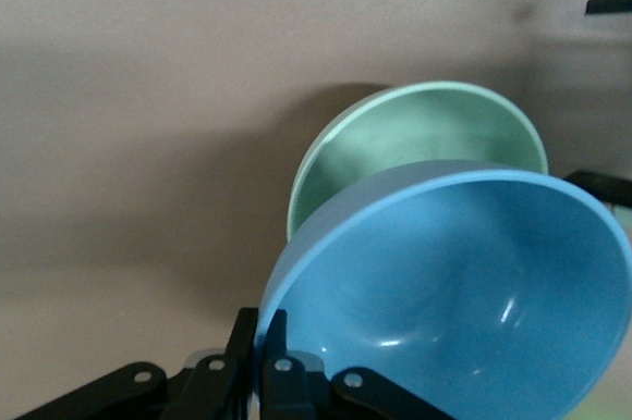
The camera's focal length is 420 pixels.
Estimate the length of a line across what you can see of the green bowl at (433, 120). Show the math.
Real size ≈ 10.3 cm
Edges: (297, 174), (526, 116)
Size in pixels = √((526 − 297)² + (174 − 116)²) = 236 px
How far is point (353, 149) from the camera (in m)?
0.224
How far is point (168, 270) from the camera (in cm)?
26.2
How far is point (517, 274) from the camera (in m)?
0.173
